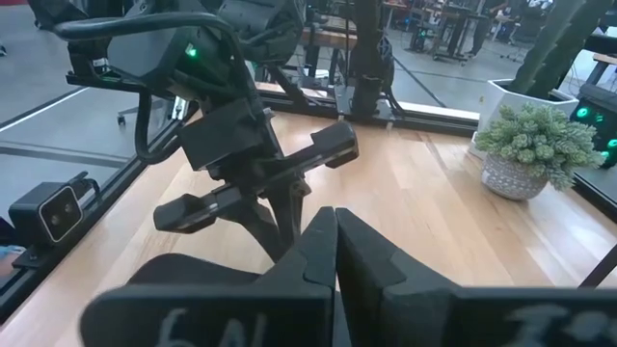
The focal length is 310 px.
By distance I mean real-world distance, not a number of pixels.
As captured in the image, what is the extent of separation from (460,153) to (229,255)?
0.508 metres

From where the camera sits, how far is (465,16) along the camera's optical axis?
434.8 centimetres

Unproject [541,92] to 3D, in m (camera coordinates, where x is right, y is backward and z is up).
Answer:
(0.409, -0.538, 0.139)

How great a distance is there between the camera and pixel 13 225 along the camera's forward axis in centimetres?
27.9

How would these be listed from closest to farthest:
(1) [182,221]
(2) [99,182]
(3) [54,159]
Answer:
(1) [182,221]
(2) [99,182]
(3) [54,159]

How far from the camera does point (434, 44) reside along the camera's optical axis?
178.58 inches

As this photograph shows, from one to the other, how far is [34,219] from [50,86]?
3.353 meters

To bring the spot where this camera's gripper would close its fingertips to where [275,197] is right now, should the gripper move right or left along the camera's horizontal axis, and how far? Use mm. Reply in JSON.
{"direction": "left", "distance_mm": 36}

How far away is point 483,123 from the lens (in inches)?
23.95

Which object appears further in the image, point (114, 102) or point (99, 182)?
point (114, 102)

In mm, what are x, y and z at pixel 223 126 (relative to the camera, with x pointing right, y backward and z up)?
(-58, -215, 31)

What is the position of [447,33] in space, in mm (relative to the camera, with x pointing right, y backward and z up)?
(2022, -4451, 1991)

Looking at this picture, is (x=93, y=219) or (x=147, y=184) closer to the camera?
(x=93, y=219)

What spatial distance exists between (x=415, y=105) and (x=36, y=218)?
2.533 ft

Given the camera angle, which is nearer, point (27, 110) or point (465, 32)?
point (27, 110)

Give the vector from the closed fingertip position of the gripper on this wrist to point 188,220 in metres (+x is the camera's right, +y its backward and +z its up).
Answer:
(-0.108, -0.147, -0.021)

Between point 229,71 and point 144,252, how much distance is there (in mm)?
209

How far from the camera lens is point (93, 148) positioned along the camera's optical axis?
2030 mm

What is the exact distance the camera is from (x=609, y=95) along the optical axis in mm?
2667

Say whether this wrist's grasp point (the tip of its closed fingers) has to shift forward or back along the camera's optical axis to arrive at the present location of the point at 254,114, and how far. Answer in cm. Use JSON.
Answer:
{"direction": "forward", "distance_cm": 10.8}

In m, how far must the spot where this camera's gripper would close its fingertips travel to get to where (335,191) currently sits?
0.350

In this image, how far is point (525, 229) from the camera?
438mm

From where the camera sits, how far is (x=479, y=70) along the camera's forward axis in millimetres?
4252

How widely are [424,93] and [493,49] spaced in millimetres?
1937

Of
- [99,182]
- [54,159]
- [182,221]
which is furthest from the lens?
[54,159]

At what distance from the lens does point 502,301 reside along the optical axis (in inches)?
1.34

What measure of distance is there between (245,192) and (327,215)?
0.163 meters
